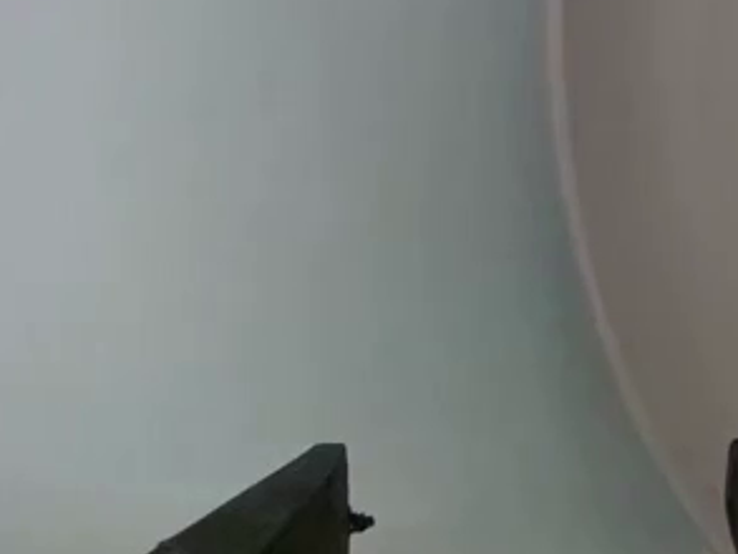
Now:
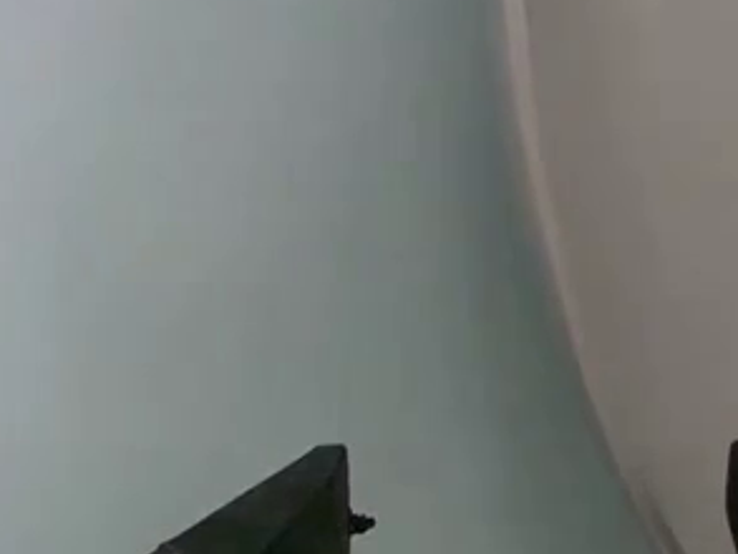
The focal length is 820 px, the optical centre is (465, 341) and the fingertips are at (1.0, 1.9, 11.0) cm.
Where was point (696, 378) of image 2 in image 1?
[725, 371]
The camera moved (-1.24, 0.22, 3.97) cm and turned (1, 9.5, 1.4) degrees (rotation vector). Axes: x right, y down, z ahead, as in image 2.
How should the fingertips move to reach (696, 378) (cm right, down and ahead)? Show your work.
In image 1: (725, 371)
Lens distortion: small
Corrected for the turn = (725, 371) rotated by (-1, -9.5, -1.4) degrees = (583, 379)
Parallax in x = 583 - 696 = -113 px
Pixels from centre = 583 - 465 = 118 px
Depth = (focal length * move right - pixels from centre * move ahead) / parallax = (820 * (-1.24) - 118 * 3.97) / (-113) = (-1016.8 - 468.46) / (-113) = -1485.26 / (-113) = 13.1 cm
Right of the camera = (x - centre x) * depth / focal length = (696 - 465) * 13.1 / 820 = 3.7 cm
Down from the camera = (y - centre y) * depth / focal length = (378 - 341) * 13.1 / 820 = 0.6 cm
Offset = (right, down, depth) - fingertips = (3.7, 0.6, 13.1) - (1.0, 1.9, 11.0) = (2.7, -1.3, 2.1) cm
If I closed now, would that point be between the fingertips? no
